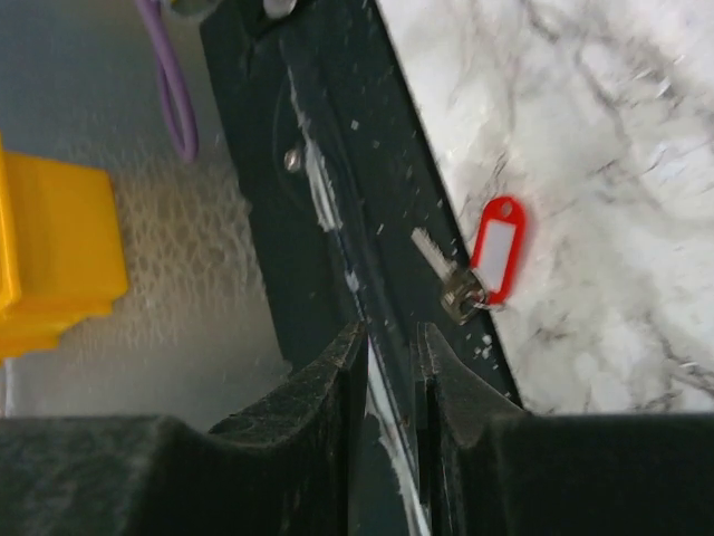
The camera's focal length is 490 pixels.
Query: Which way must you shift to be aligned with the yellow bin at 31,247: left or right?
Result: Left
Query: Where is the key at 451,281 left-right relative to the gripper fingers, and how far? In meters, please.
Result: 0.025 m right
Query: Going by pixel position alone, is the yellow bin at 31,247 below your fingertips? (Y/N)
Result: N
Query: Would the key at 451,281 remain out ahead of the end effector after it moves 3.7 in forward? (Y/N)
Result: N
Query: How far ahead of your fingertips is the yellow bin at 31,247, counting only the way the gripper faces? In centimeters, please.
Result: Approx. 13.0 cm
